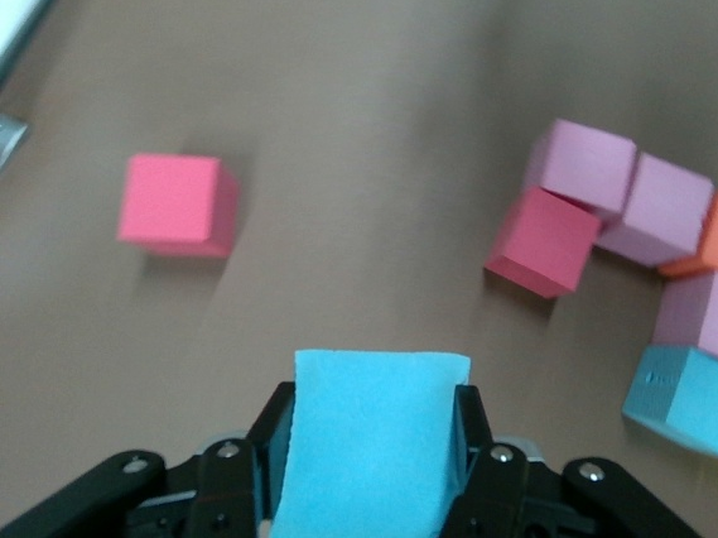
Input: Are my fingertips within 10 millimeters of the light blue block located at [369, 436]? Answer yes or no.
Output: No
